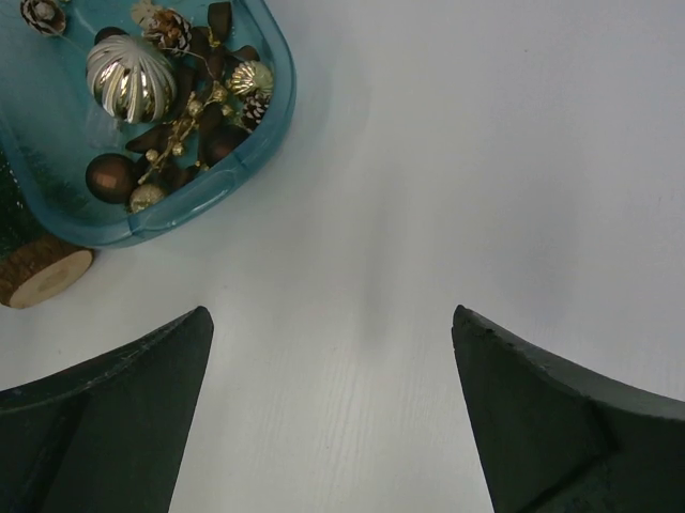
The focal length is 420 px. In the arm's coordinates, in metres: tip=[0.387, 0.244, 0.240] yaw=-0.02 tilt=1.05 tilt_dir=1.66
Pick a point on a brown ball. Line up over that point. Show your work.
Brown ball: at (110, 175)
Going straight down, the gripper lands at: (382, 324)
Offset right in the image: about -0.243 m
Offset up in the image: about 0.134 m
Image right, in the arm's axes = (cos(yaw), sin(yaw)) = (cos(-0.02), sin(-0.02)) = (1.000, -0.020)
Image up, in the arm's axes = (-sin(yaw), cos(yaw)) = (0.020, 1.000)
Move = offset right * image right + offset up * image up = -0.243 * (1.000, -0.020) + 0.134 * (0.020, 1.000) = (-0.240, 0.139) m
Goal = tip + move = (0.387, 0.244) + (-0.240, 0.139) = (0.147, 0.383) m
Length of the move = sqrt((-0.240)^2 + 0.139^2) = 0.277 m
Lined up before moving (within 0.02 m)? 0.277 >= 0.02, so no
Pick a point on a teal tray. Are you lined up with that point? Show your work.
Teal tray: at (46, 104)
Going straight down, the gripper lands at: (382, 324)
Offset right in the image: about -0.325 m
Offset up in the image: about 0.216 m
Image right, in the arm's axes = (cos(yaw), sin(yaw)) = (cos(-0.02), sin(-0.02)) = (1.000, -0.020)
Image up, in the arm's axes = (-sin(yaw), cos(yaw)) = (0.020, 1.000)
Move = offset right * image right + offset up * image up = -0.325 * (1.000, -0.020) + 0.216 * (0.020, 1.000) = (-0.321, 0.223) m
Goal = tip + move = (0.387, 0.244) + (-0.321, 0.223) = (0.066, 0.467) m
Length of the move = sqrt((-0.321)^2 + 0.223^2) = 0.391 m
Lined up (within 0.02 m)? 0.391 >= 0.02, so no
